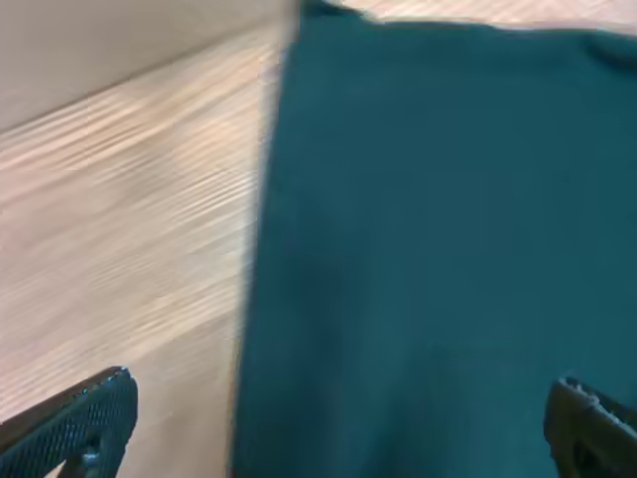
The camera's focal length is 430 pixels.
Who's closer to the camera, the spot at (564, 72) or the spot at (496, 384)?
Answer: The spot at (496, 384)
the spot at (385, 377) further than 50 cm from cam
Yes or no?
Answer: No
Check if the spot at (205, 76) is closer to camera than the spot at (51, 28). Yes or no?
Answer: No
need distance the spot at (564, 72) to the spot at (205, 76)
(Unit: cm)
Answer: 22.4 cm
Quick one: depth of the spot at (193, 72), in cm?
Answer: 28.1 cm
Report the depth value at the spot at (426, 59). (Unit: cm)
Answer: 26.5 cm
